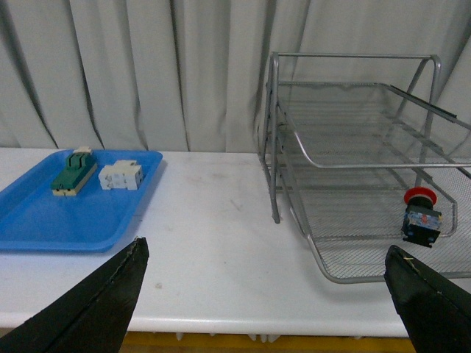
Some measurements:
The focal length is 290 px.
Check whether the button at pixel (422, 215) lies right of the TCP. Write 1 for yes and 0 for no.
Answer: 1
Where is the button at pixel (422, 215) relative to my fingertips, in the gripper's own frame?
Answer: 0.204 m right, 0.130 m down, 0.188 m forward
